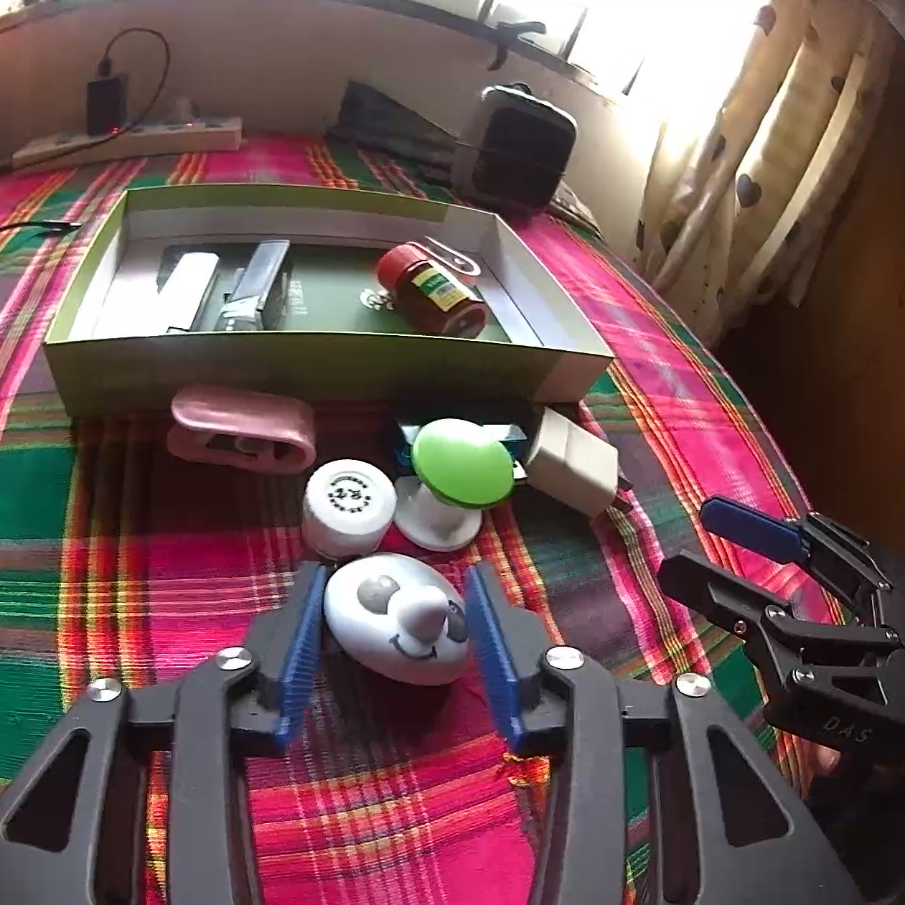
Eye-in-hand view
From the camera's view, is it untrue that the white plug adapter is not to the left of the pink clip?
No
If this photo were mirrored left to right, would the stapler end up on the left half?
No
Where would you grab the stapler, its right or left side, to pull it out toward the nearest side edge of the image?
Left
Is it correct to say that the green-topped white knob sits nearer to the camera than the red spice jar at pixel (435,292)?
Yes
If the small white jar at pixel (348,506) slides right in the image, does the sideways gap between it and the white plug adapter get smaller?
Yes
If a tool sweeps the pink clip leftward in the camera image, does the pink clip get closer to the green-topped white knob?
No
